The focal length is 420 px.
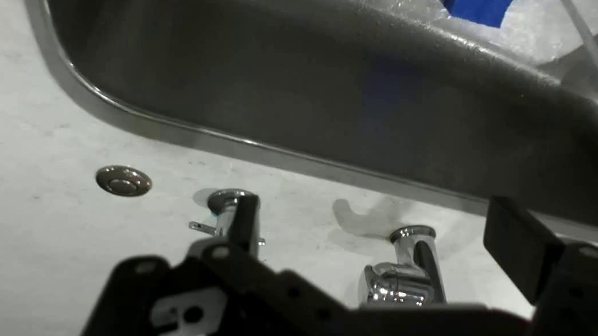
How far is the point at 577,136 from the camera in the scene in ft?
1.997

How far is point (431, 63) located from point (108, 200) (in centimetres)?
40.9

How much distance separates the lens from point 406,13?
51.2 centimetres

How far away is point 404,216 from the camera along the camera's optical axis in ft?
1.427

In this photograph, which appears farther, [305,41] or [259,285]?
[305,41]

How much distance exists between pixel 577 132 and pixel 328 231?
16.42 inches

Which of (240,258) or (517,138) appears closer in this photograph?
(240,258)

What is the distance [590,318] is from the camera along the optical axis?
0.279 ft

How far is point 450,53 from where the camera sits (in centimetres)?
54.8

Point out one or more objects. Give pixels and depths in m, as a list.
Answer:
- tap (409, 272): 0.418 m

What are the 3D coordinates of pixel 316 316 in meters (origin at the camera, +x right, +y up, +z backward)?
(0.003, -0.030, -0.085)

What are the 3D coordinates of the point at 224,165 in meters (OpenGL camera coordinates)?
(-0.063, 0.002, -0.354)

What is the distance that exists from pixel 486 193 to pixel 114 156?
37.8cm

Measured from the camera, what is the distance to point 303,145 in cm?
38.6

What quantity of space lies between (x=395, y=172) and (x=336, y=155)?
0.067 meters

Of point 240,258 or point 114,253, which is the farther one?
point 114,253

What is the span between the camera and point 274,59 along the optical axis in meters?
0.423

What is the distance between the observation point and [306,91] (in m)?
0.423
